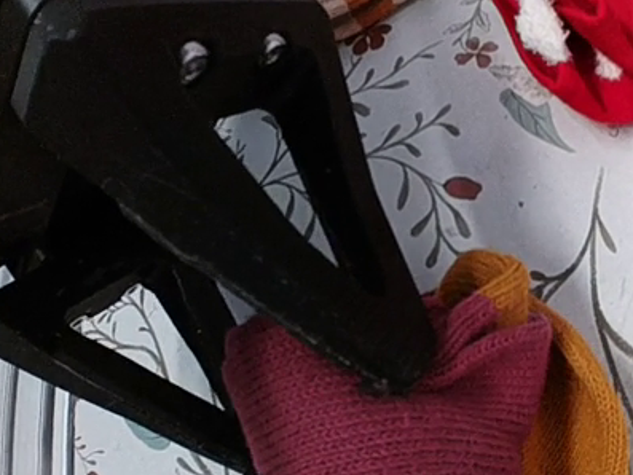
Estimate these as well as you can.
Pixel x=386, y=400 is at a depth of 86 mm.
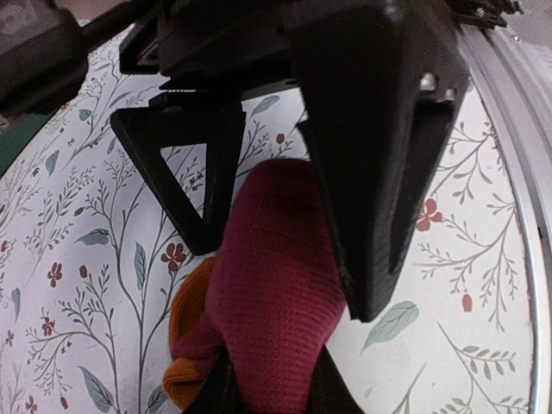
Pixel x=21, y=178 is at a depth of 220 mm.
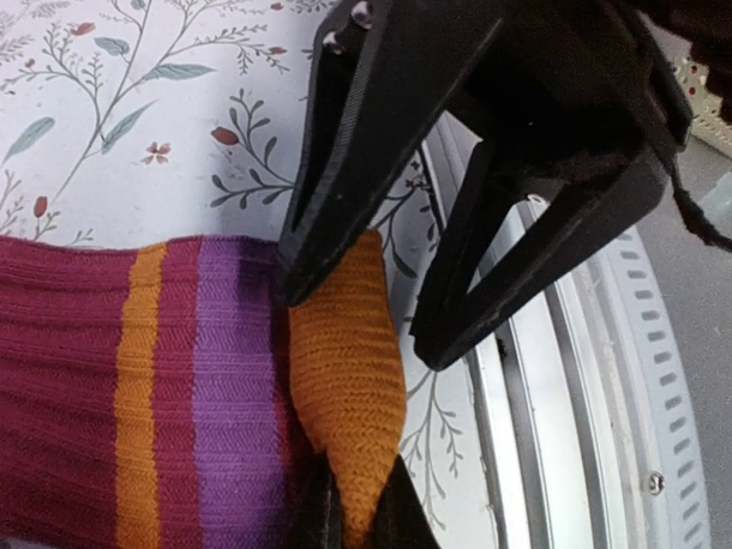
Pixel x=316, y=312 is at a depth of 93 mm.
